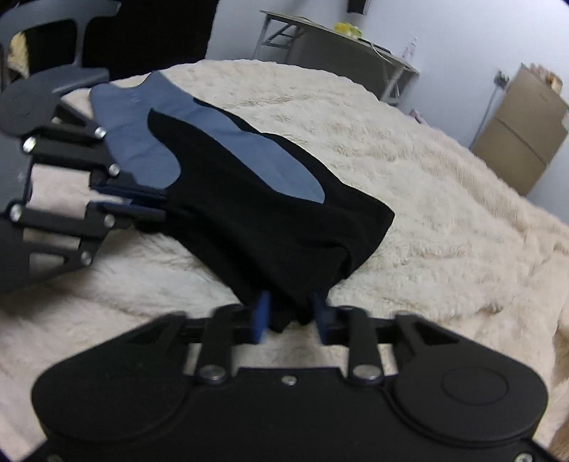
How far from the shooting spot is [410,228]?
296mm

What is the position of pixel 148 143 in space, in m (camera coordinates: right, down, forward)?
(-0.145, -0.092, 0.232)

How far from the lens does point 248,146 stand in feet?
0.887

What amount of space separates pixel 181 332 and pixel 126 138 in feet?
0.797

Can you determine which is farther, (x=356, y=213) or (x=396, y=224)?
(x=396, y=224)

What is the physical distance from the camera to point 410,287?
217mm

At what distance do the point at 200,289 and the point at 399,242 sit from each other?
0.210 m

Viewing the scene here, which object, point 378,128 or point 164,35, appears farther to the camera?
point 164,35

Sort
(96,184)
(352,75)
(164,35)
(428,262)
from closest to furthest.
(96,184)
(428,262)
(164,35)
(352,75)

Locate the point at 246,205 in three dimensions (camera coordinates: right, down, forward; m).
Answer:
(-0.033, -0.021, 0.193)

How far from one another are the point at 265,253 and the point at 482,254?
329mm

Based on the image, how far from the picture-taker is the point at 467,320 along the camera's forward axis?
21.4 cm

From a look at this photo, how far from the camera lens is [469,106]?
3.900ft

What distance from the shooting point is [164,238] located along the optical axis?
0.176m

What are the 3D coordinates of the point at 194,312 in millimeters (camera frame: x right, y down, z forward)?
(-57, 46, 145)

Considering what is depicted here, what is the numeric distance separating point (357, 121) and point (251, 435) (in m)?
0.547

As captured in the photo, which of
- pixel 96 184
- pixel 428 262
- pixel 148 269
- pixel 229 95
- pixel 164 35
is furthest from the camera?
pixel 164 35

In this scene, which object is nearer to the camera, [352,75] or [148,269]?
[148,269]

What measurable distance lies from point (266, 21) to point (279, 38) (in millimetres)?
220

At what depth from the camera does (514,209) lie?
49.0 cm

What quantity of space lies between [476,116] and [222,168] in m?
1.662

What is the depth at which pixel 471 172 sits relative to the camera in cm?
49.9

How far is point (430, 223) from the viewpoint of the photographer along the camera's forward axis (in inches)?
12.58
